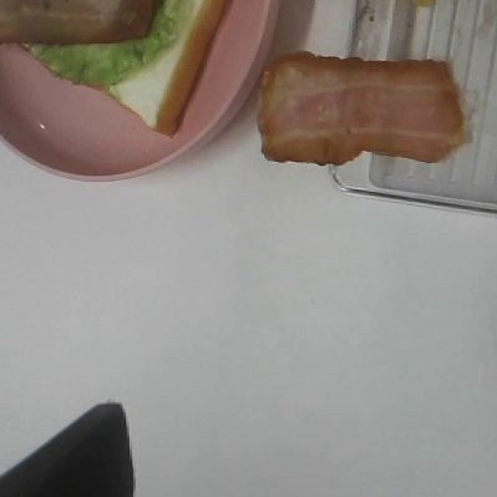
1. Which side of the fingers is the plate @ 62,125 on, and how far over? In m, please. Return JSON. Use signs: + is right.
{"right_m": -0.147}
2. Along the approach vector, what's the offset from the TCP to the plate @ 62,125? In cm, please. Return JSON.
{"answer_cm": 28.4}
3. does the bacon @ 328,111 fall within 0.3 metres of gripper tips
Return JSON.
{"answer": true}
